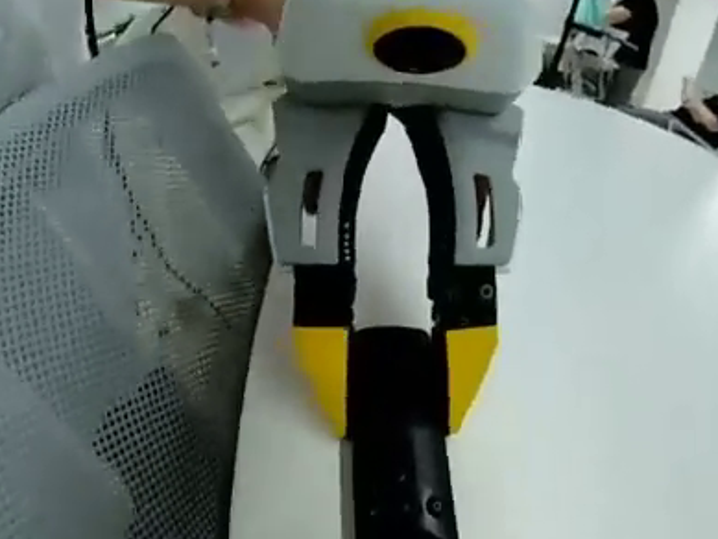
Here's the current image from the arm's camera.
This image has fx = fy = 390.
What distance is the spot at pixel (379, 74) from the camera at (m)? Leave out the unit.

0.108

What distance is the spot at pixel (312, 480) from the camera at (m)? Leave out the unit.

0.140

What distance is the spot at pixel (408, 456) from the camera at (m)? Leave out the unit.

0.133

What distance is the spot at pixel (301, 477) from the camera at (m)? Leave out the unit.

0.141

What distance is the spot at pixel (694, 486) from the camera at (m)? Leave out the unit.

0.120

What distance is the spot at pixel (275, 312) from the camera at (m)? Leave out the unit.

0.207

